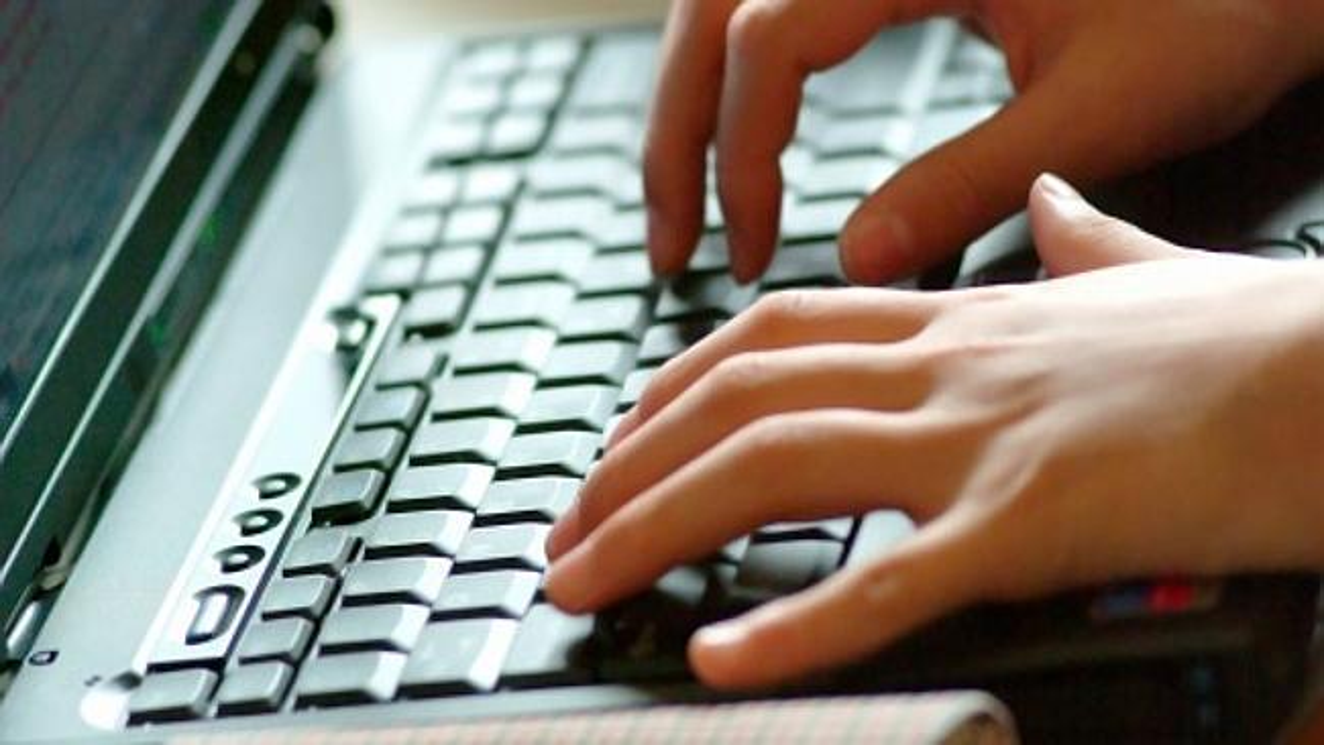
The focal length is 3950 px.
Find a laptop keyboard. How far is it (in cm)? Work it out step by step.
Position in the image: (544, 385)
Edges: (288, 709), (929, 25)
Span in pixels = √((929 - 288)² + (709 - 25)²) = 937 px
Physical span ≈ 22.0 cm
Depth = focal length · physical span / span in pixels = 3950 · 22.0 / 937 = 92.7 cm
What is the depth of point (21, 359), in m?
0.897
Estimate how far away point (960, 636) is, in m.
0.767
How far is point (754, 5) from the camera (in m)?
0.953
